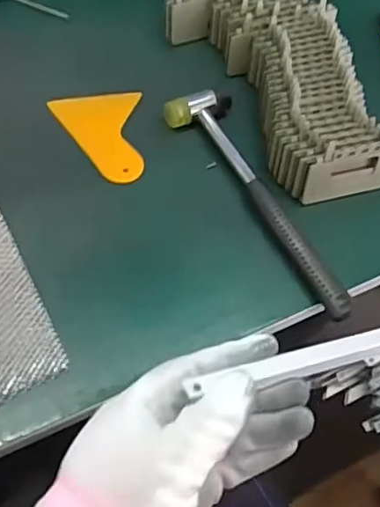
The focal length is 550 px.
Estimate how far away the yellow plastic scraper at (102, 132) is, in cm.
49.6
